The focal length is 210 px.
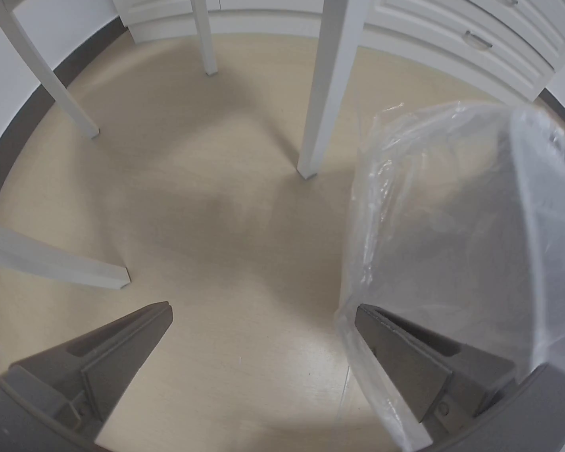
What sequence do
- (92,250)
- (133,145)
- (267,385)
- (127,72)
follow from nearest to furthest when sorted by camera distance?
(267,385) → (92,250) → (133,145) → (127,72)

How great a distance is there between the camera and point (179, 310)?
248 mm

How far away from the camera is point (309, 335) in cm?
25.1

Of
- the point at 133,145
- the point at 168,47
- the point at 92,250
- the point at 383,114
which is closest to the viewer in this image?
the point at 92,250

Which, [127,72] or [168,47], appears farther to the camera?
[168,47]

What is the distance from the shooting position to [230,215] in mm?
294

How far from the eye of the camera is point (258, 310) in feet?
0.841

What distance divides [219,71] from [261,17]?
26.6cm

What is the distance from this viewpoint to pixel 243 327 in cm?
24.8

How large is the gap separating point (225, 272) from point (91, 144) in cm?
43.7

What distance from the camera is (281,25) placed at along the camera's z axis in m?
0.459

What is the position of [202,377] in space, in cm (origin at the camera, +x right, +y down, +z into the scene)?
(-9.8, 20.0, 22.4)

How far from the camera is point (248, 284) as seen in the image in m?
0.266

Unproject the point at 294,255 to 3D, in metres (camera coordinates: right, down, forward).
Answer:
(0.017, 0.040, 0.282)

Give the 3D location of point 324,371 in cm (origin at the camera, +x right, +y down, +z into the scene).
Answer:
(5.7, 18.8, 23.7)

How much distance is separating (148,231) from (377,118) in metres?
0.479

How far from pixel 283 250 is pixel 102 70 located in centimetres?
87.3

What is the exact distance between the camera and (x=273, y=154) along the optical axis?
33.2 centimetres

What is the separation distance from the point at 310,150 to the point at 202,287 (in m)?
0.232

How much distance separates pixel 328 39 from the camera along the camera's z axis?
0.123 m

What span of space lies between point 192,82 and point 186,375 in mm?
581

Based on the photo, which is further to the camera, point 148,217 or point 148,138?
point 148,138

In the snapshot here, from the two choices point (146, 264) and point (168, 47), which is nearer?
point (146, 264)
